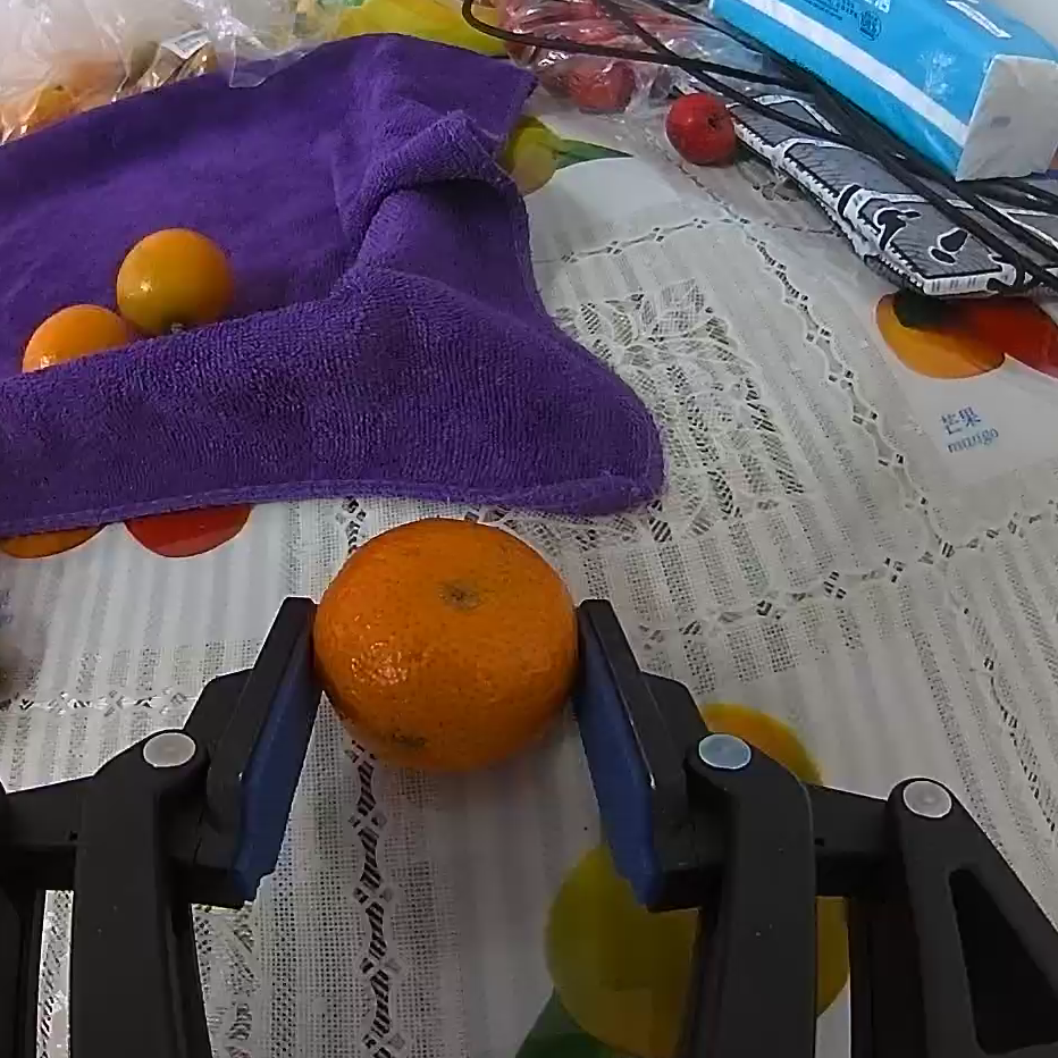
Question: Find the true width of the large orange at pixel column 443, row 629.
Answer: 39 mm

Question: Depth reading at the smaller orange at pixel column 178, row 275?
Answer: 172 mm

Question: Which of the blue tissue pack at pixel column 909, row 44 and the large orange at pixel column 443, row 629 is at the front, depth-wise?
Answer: the large orange

